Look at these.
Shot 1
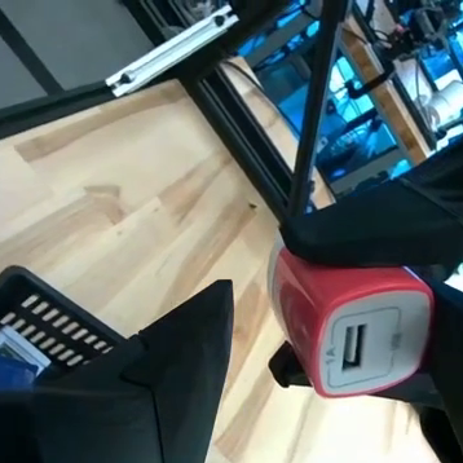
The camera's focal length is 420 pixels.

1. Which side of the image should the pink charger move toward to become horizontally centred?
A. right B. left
B.
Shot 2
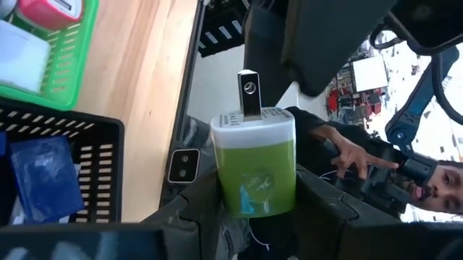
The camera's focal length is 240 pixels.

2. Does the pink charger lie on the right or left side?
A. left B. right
A.
